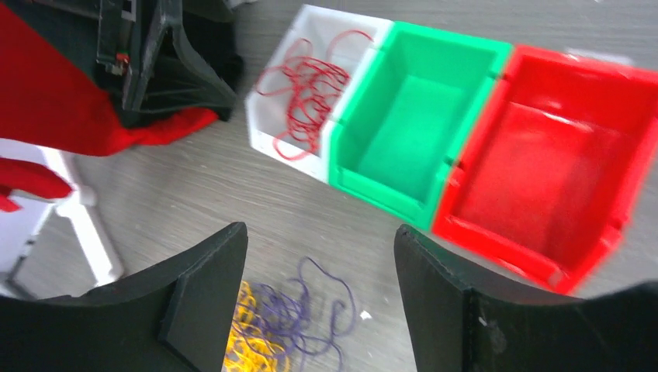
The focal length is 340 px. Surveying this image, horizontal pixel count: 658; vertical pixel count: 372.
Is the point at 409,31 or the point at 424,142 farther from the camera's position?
the point at 424,142

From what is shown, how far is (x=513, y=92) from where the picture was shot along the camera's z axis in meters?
0.329

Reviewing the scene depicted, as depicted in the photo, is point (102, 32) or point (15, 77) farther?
point (15, 77)

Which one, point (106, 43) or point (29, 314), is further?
point (106, 43)

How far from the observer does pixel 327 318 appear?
14.24 inches

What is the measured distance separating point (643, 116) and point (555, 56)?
0.279 ft

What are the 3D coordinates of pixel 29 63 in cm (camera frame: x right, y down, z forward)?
(-36.8, -15.8, 41.3)

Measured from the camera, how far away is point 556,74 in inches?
11.38

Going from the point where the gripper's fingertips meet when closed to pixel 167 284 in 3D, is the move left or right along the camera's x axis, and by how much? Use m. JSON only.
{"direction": "left", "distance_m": 0.034}

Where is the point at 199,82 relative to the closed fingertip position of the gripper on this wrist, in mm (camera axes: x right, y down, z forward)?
(-90, -98, 97)

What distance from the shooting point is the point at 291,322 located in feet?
1.230

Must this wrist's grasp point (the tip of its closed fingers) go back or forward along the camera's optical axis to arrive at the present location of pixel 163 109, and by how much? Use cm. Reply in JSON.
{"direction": "forward", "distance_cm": 10.7}

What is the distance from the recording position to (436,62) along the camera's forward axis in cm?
35.9

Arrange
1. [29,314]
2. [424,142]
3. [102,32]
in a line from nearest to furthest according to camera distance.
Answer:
[29,314] < [102,32] < [424,142]

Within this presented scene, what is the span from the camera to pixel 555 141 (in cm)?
33.1

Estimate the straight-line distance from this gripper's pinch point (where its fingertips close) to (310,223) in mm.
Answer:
254

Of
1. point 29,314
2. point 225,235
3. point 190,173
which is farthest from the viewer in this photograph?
point 190,173

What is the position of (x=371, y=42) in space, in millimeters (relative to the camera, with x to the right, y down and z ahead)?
(53, -171, 386)

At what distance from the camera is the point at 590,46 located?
34.6 centimetres

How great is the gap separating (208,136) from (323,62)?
0.668ft

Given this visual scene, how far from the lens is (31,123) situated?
16.87 inches

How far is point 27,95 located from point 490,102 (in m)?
0.541

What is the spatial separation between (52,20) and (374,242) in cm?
33.1

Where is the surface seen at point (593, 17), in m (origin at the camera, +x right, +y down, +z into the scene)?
(0.287, -0.185, 0.354)

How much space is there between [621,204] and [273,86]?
34.6 cm

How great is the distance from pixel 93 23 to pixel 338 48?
0.914 ft

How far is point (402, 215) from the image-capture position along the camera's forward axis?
1.086 ft
